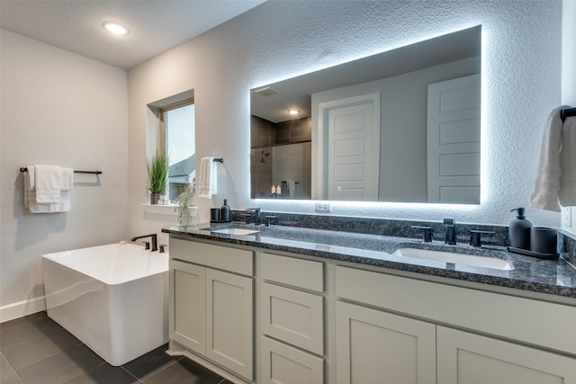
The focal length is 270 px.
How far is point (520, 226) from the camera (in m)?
1.14
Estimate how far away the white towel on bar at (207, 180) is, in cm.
229.7
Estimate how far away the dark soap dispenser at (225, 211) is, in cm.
219.3
